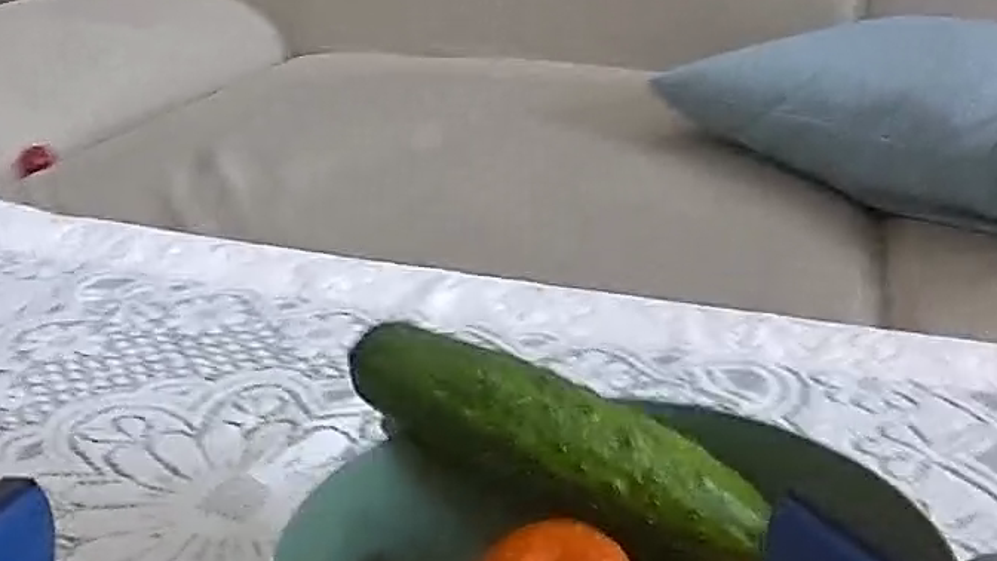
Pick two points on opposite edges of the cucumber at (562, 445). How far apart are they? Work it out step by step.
Physical size ≈ 3.7 cm
Edge pixels: (541, 494), (588, 389)
Apparent size = sqrt((588 - 541)^2 + (494 - 389)^2) = 115 px
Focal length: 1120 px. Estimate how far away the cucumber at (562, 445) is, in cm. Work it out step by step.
Distance from the camera = focal length * physical size / apparent size = 1120 * 3.7 / 115 = 36.0 cm
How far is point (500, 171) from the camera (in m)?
0.883
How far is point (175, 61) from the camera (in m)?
1.268
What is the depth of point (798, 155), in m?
0.862
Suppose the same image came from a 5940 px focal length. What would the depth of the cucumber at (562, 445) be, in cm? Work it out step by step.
Distance from the camera = focal length * physical size / apparent size = 5940 * 3.7 / 115 = 191.1 cm
